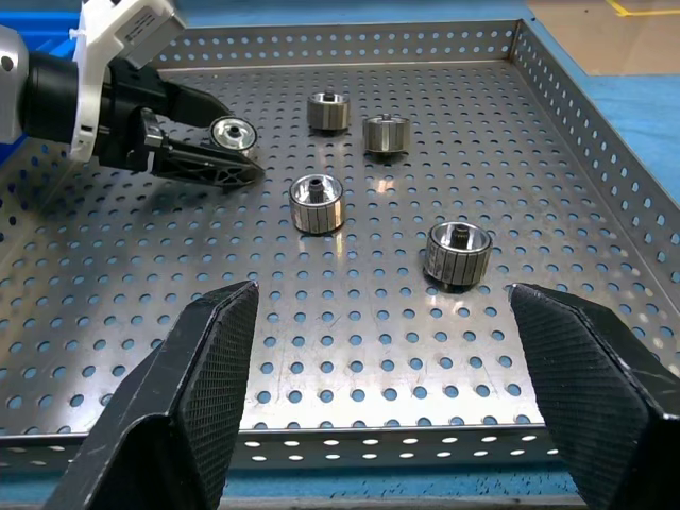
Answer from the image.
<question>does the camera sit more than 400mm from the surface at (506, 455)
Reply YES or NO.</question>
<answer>NO</answer>
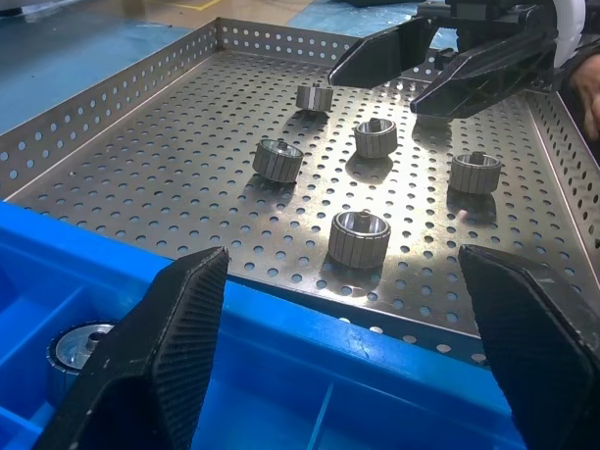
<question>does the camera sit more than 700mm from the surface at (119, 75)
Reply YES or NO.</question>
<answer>NO</answer>
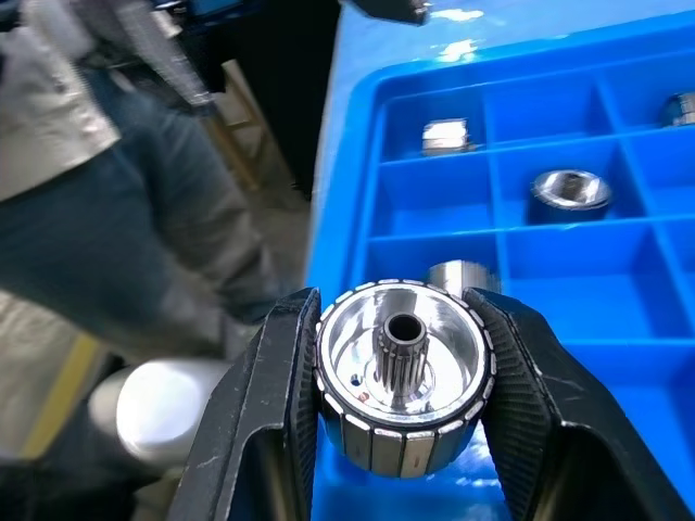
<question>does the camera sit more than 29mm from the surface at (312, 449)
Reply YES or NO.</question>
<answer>YES</answer>
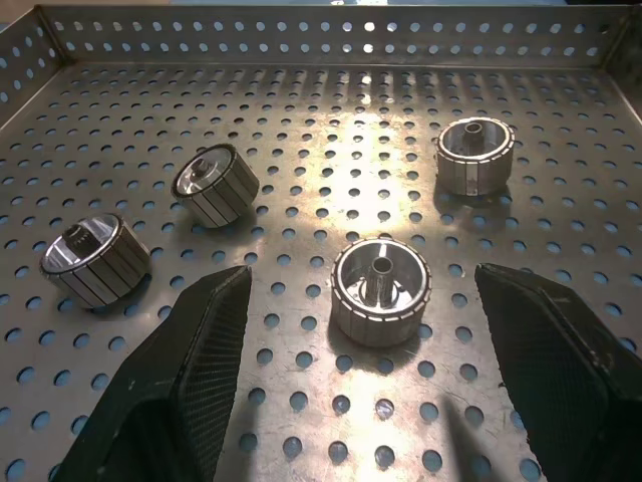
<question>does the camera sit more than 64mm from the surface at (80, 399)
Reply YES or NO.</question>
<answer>YES</answer>
